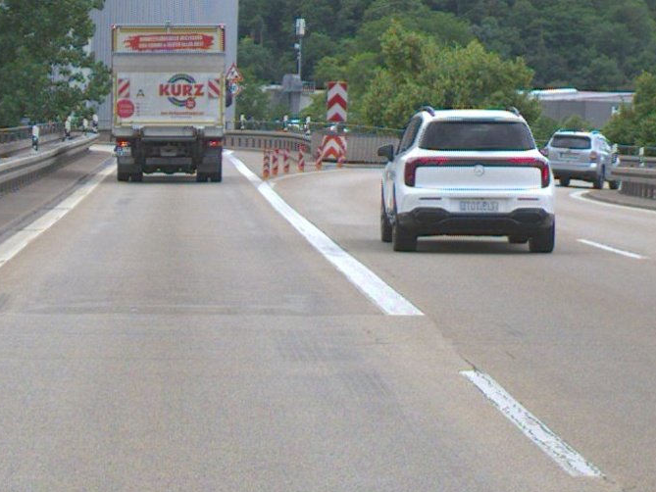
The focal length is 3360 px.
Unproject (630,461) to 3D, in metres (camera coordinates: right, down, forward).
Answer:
(1.34, 0.95, 14.99)

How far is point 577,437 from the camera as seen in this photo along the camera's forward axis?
16104 millimetres

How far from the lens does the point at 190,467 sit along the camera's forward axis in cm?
1460

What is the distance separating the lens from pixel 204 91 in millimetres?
74296

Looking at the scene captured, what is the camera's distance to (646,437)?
16.1 meters

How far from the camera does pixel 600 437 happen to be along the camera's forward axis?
1609 centimetres

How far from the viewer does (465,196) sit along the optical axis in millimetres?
37671

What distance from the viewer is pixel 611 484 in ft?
46.0

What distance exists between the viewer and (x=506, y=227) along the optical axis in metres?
37.9

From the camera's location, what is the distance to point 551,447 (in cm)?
1561

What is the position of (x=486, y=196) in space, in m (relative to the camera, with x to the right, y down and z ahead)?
(1.78, -0.55, 37.77)

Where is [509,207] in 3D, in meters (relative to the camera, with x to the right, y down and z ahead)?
(2.03, -0.43, 37.79)
